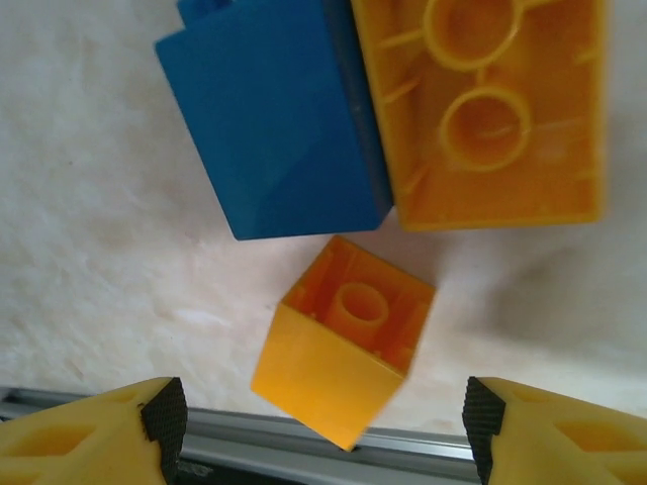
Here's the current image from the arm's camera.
Relative to the larger orange brick at pixel (x=496, y=112), is steering to the right a move away from or toward it?
toward
With the origin at the small orange brick at pixel (x=344, y=343) and x increasing to the right in the image, is the larger orange brick at pixel (x=496, y=112)'s x coordinate positive or negative?
positive
